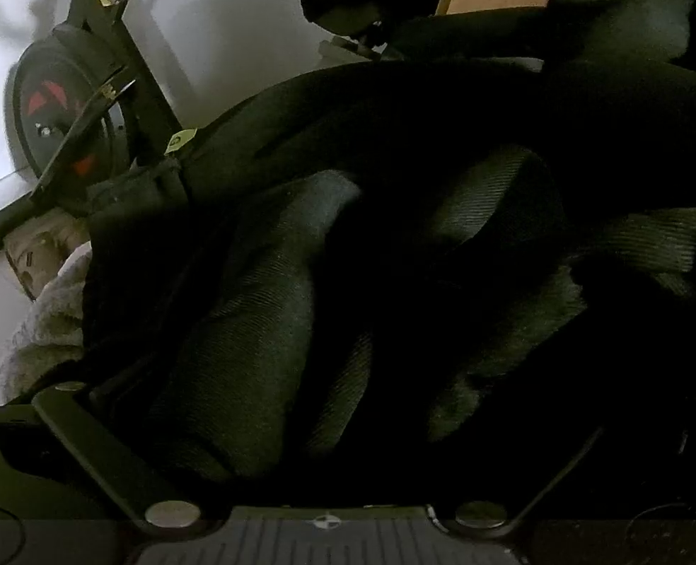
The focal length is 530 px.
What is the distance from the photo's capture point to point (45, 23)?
3.700ft

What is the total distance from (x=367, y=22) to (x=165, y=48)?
2.657 ft

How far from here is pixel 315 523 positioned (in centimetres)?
6.4

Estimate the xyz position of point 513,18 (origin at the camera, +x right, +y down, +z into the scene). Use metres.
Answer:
(0.112, -0.171, 0.304)

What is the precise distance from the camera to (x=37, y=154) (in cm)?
115.4

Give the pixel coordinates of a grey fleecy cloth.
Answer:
(55,319)

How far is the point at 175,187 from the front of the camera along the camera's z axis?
18.9 centimetres

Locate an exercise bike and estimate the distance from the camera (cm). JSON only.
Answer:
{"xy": [90, 106], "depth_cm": 96.0}

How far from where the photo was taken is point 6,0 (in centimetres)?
98.2

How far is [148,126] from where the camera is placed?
100.0 cm

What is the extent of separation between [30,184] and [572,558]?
156.6 centimetres

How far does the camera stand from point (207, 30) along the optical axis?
1.21 m

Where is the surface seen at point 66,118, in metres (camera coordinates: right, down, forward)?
(-0.637, -0.360, 1.028)

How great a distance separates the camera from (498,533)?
61 mm

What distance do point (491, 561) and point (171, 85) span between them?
1.46 metres

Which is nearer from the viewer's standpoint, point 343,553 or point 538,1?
point 343,553

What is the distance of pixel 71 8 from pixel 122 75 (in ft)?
0.68
